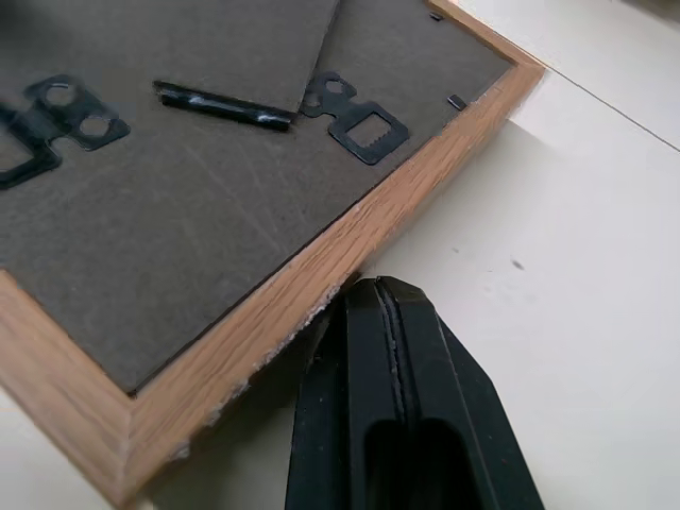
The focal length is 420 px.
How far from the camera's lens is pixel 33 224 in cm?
7.4

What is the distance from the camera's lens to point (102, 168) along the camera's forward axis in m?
0.08

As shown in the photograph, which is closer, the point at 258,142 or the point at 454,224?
the point at 258,142

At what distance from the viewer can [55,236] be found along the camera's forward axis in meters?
0.07

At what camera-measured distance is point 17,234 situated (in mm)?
74

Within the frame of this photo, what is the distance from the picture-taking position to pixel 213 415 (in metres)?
0.06

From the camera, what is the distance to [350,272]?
3.22 inches

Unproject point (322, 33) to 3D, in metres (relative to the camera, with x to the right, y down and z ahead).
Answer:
(-0.004, -0.064, 0.119)

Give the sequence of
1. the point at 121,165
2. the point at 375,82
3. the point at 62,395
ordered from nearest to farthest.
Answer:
the point at 62,395 < the point at 121,165 < the point at 375,82

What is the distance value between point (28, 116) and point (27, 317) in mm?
48

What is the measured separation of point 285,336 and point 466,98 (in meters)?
0.09

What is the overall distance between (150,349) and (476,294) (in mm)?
87

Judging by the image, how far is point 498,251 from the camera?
130 millimetres

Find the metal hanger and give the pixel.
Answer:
(356, 119)

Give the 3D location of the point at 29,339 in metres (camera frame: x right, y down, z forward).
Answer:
(-0.047, 0.013, 0.063)

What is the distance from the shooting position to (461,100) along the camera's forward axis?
4.87 inches

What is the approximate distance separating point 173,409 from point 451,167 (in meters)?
0.08

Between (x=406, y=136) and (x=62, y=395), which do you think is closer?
(x=62, y=395)
